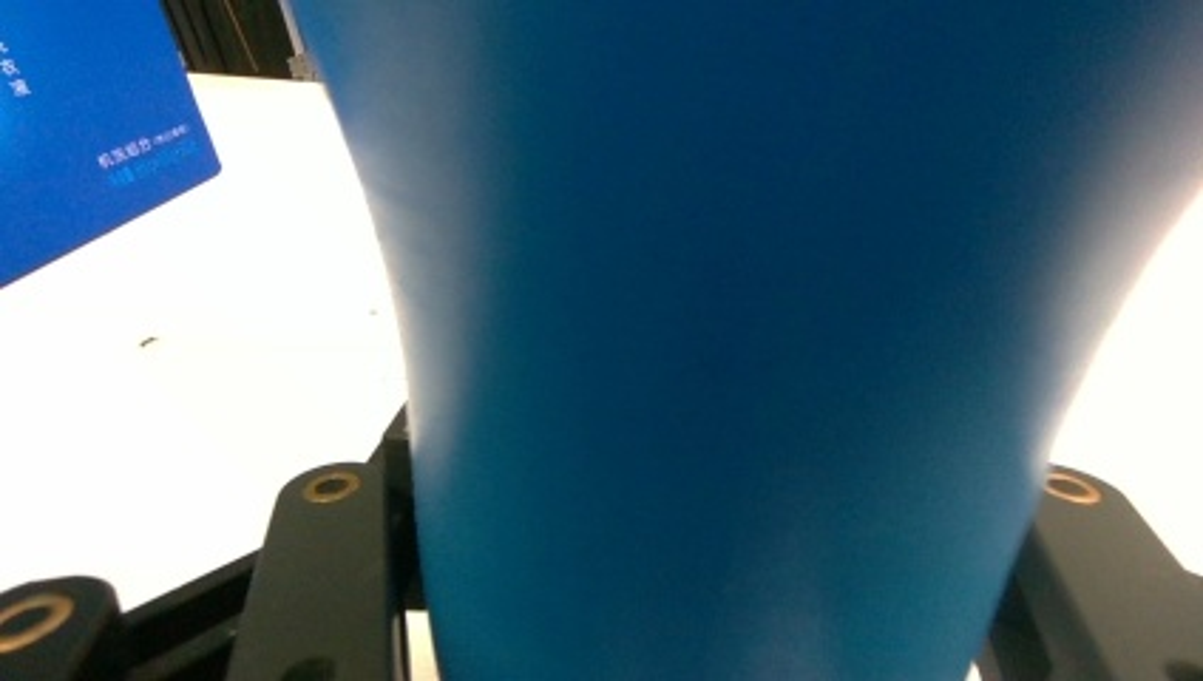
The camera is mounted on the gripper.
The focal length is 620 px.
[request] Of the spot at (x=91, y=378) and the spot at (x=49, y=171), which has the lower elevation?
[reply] spot at (x=91, y=378)
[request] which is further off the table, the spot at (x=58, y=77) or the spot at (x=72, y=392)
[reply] spot at (x=58, y=77)
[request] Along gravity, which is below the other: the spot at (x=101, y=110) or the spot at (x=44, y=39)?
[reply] spot at (x=101, y=110)
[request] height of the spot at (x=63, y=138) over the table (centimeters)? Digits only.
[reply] 4.3
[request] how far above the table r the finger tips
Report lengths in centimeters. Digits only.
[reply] 5.5
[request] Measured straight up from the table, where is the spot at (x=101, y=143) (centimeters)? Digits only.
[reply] 3.6
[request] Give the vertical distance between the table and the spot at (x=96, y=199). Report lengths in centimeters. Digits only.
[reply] 1.6
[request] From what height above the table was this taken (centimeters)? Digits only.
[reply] 13.0
